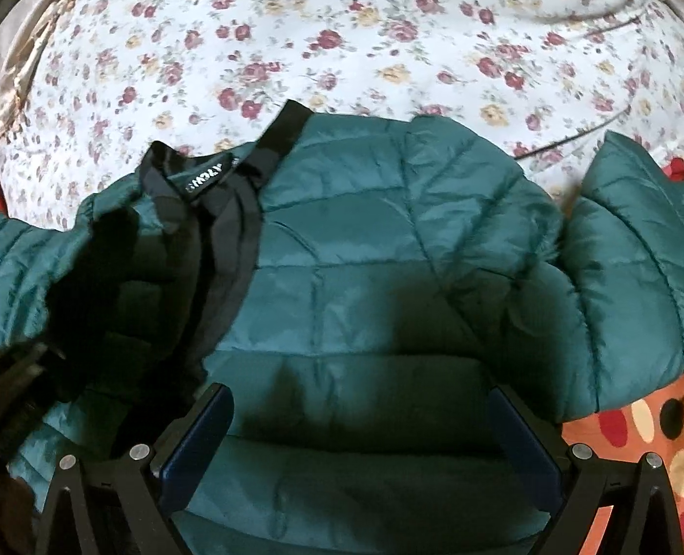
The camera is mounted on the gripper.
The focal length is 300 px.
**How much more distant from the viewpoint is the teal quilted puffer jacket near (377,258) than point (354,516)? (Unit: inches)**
about 2.9 inches

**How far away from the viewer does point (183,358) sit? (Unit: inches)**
about 6.2 inches

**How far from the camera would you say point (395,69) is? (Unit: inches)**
about 9.1 inches

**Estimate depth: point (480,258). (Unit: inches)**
about 5.9 inches

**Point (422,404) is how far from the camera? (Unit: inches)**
about 4.9 inches

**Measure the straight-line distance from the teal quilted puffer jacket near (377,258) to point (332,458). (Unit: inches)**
about 4.3 inches

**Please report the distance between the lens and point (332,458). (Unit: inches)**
about 4.7 inches

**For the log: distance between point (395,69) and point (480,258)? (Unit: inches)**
about 8.1 inches

